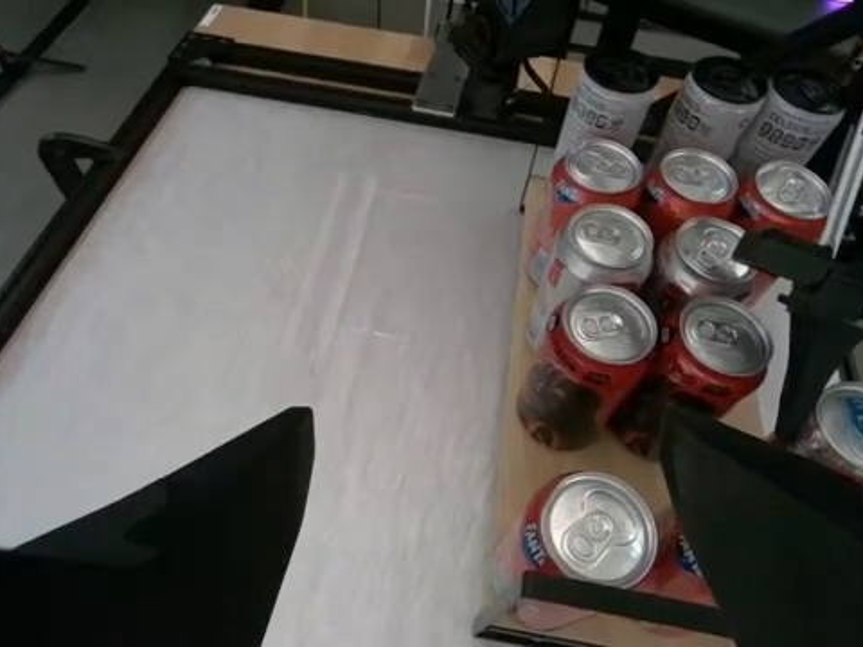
What width must the gripper clear to close on the red aluminium soda can @ <689, 186> (m)? 0.068 metres
